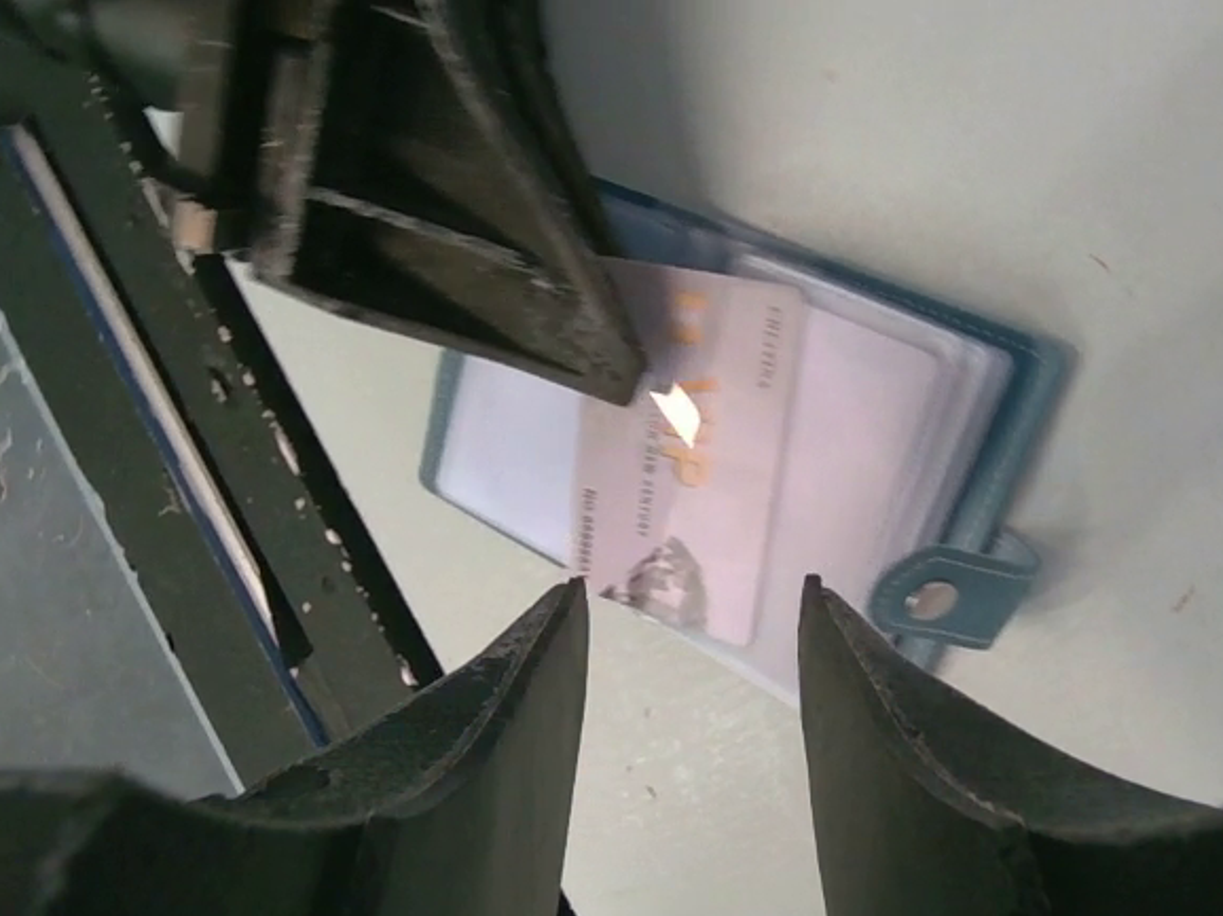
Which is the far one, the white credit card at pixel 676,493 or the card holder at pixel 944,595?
The white credit card.
